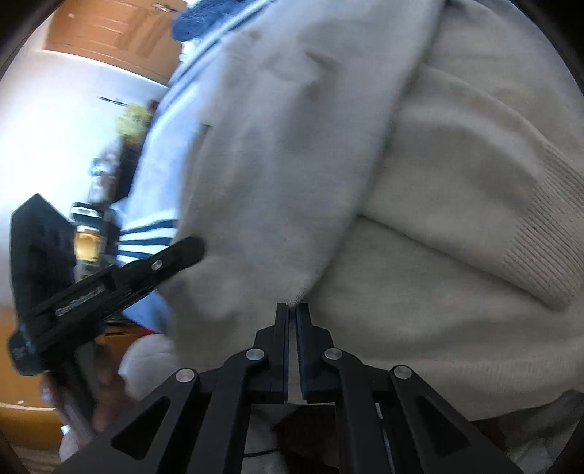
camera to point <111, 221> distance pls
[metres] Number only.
1.029
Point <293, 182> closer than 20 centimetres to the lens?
Yes
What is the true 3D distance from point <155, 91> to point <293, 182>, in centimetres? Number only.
260.4
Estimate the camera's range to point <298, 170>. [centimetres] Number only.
12.5
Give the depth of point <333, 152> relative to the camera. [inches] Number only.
4.6
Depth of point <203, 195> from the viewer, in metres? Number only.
0.155
